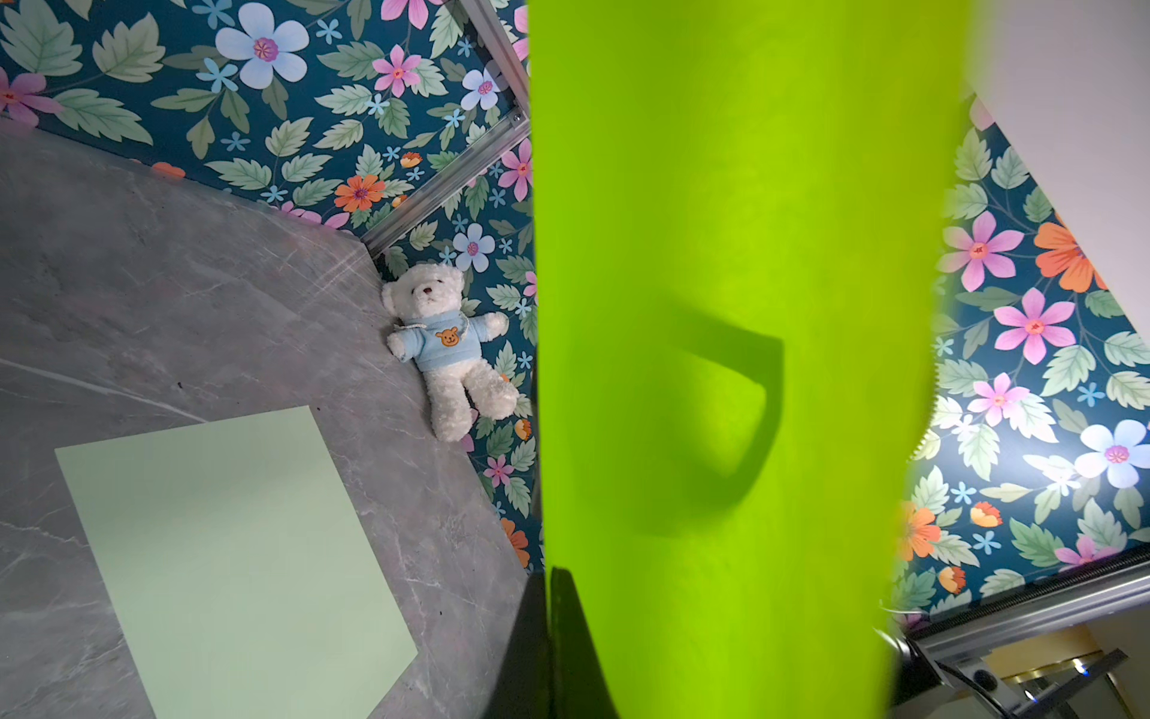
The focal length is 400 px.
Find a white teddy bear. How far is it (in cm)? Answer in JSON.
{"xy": [437, 338], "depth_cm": 71.4}
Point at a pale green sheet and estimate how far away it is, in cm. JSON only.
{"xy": [253, 600], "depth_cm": 35.1}
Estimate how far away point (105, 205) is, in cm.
39.6
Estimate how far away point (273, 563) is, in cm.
37.9
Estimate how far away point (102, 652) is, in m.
0.263
